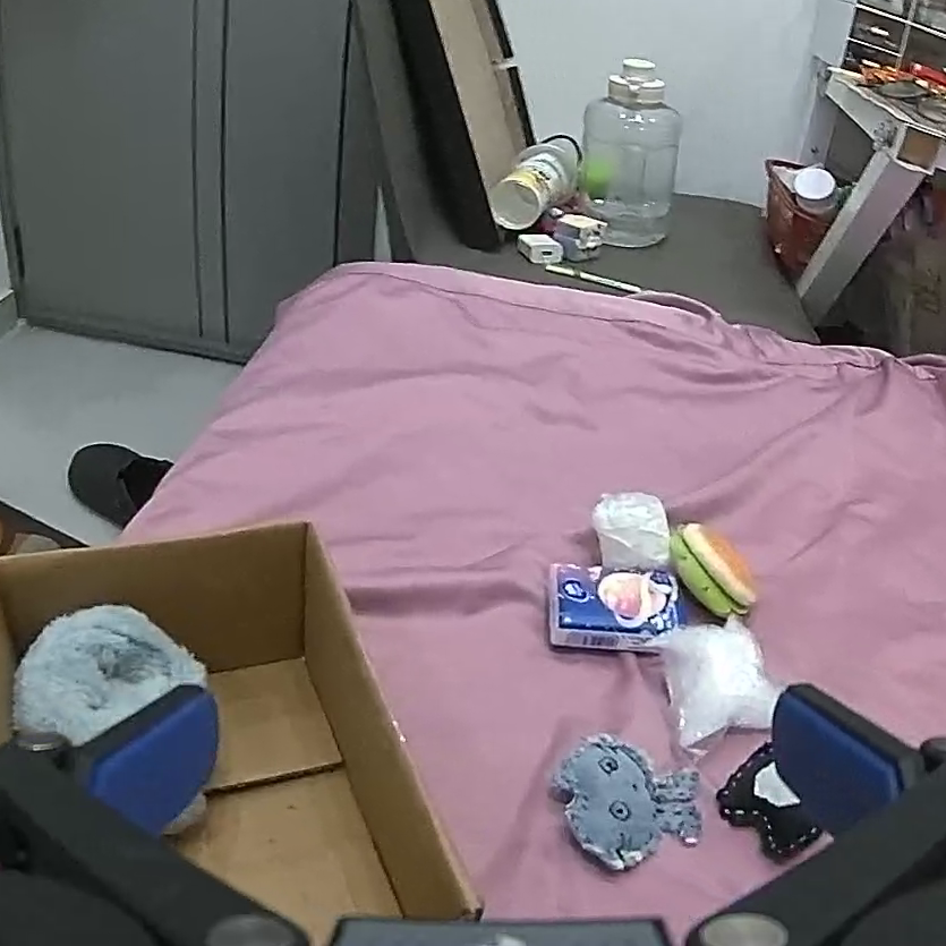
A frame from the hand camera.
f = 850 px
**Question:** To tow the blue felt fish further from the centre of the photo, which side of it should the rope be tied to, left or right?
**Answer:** right

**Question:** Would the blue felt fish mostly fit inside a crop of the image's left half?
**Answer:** no

